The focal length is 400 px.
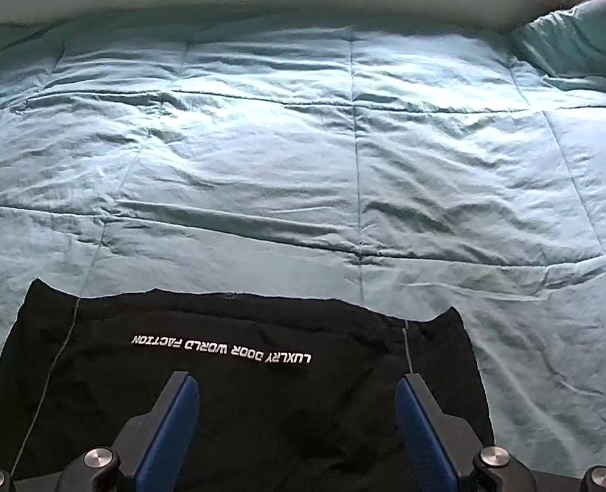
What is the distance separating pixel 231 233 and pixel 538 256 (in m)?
0.450

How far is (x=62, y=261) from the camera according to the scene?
1.694 feet

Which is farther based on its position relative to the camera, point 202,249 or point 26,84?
point 26,84

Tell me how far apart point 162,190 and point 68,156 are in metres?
0.242

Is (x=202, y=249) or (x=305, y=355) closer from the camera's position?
(x=305, y=355)

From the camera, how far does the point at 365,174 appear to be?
63.2 cm

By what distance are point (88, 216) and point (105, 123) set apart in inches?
9.65

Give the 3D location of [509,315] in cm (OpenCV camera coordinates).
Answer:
(27.2, 8.7, 46.7)

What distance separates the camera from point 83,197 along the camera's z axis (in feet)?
1.935

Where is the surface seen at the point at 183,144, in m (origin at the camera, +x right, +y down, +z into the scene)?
(-0.210, -0.182, 0.668)

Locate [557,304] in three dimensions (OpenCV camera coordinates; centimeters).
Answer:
(35.1, 7.3, 46.2)

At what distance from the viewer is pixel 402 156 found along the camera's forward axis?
650 millimetres

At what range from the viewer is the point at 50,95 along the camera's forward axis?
2.512 ft

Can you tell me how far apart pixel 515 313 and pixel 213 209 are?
1.478 feet

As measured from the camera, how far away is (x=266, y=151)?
658mm

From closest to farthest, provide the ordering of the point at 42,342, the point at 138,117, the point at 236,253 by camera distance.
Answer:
1. the point at 42,342
2. the point at 236,253
3. the point at 138,117

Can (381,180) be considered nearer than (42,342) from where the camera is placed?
No

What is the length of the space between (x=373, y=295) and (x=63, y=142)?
25.59 inches

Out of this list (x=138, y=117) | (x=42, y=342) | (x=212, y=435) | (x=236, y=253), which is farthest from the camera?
(x=138, y=117)

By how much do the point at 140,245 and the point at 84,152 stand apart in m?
0.275

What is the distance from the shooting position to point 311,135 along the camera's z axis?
684mm

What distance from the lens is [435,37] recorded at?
81.4cm

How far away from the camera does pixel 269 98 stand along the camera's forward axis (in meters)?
0.745
